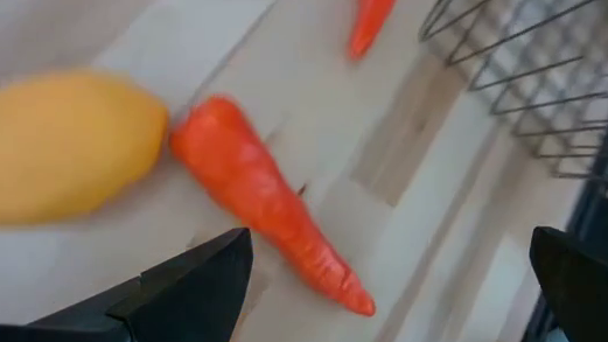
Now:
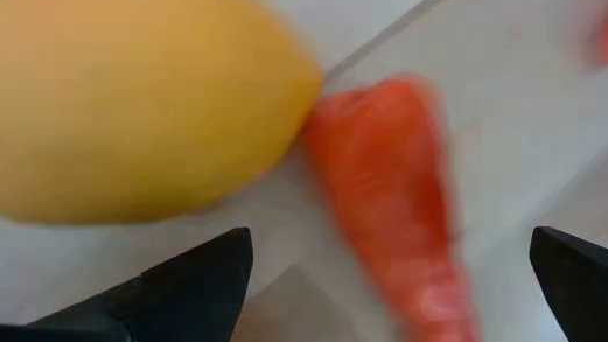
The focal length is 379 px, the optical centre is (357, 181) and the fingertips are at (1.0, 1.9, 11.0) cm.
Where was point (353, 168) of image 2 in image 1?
[206, 158]
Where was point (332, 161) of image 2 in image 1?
[193, 158]
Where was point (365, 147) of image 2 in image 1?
[209, 143]
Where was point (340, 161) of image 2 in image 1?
[197, 156]
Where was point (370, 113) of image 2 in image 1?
[205, 123]
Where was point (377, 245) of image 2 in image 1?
[244, 205]
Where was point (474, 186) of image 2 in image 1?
[301, 156]
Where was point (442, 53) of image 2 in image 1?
[255, 78]
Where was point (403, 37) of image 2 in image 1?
[227, 75]
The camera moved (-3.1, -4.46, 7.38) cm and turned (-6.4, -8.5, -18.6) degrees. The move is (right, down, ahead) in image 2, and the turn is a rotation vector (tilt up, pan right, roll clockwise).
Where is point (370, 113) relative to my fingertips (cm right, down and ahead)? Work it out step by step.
Match in image 1: (205, 123)
Lens distortion: small
With the camera's turn undone = (205, 123) rotated by (6.4, 8.5, 18.6) degrees = (295, 46)
Parallax in x = 295 - 370 = -75 px
Pixels from centre = 295 - 357 = -62 px
Depth = (focal length * move right - pixels from centre * move ahead) / parallax = (379 * (-3.1) - (-62) * 7.38) / (-75) = (-1174.9 - (-457.56)) / (-75) = -717.34 / (-75) = 9.6 cm
Right of the camera = (x - centre x) * depth / focal length = (370 - 357) * 9.6 / 379 = 0.3 cm
Down from the camera = (y - centre y) * depth / focal length = (113 - 181) * 9.6 / 379 = -1.7 cm
From the fingertips = (right, down, depth) - fingertips = (0.3, -1.7, 9.6) - (1.0, 1.9, 11.0) = (-0.7, -3.6, -1.4) cm
Is that point where the fingertips would close? no
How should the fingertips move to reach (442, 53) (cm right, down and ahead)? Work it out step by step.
Match in image 1: (255, 78)
Lens distortion: small
With the camera's turn undone = (255, 78) rotated by (6.4, 8.5, 18.6) degrees = (355, 15)
Parallax in x = 355 - 442 = -87 px
Pixels from centre = 355 - 357 = -2 px
Depth = (focal length * move right - pixels from centre * move ahead) / parallax = (379 * (-3.1) - (-2) * 7.38) / (-87) = (-1174.9 - (-14.76)) / (-87) = -1160.14 / (-87) = 13.3 cm
Right of the camera = (x - centre x) * depth / focal length = (442 - 357) * 13.3 / 379 = 3.0 cm
Down from the camera = (y - centre y) * depth / focal length = (53 - 181) * 13.3 / 379 = -4.5 cm
From the fingertips = (right, down, depth) - fingertips = (3.0, -4.5, 13.3) - (1.0, 1.9, 11.0) = (2.0, -6.4, 2.3) cm
Is that point where the fingertips would close? no
